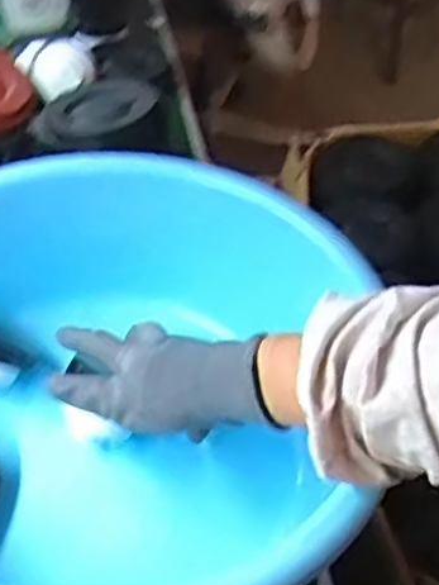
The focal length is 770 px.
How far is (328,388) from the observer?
385 millimetres

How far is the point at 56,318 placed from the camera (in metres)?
0.66

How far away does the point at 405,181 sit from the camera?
102.9cm

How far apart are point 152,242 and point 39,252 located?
0.310 feet

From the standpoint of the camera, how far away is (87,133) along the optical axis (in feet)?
2.66

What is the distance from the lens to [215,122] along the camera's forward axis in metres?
2.23

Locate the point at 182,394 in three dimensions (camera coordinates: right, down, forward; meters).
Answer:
(-0.022, 0.062, 0.463)

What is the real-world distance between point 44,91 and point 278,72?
1.22 meters

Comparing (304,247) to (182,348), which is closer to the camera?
(182,348)

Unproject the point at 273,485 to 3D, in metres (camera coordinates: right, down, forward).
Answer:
(0.039, 0.141, 0.560)

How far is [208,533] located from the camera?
572mm

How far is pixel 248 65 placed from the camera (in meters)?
1.99

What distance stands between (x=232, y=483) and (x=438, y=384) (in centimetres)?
24.5

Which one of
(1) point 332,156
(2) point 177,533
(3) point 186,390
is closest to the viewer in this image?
(3) point 186,390

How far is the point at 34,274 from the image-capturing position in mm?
641

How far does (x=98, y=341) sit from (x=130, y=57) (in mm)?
582

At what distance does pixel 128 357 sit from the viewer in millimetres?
515

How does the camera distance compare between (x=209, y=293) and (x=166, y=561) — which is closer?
(x=166, y=561)

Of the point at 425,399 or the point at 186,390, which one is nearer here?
the point at 425,399

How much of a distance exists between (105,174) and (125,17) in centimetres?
59.5

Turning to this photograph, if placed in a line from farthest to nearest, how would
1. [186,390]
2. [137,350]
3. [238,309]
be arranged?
1. [238,309]
2. [137,350]
3. [186,390]

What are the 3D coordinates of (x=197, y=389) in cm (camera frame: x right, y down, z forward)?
(-1.3, 5.8, 45.6)

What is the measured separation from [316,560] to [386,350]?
0.393 feet
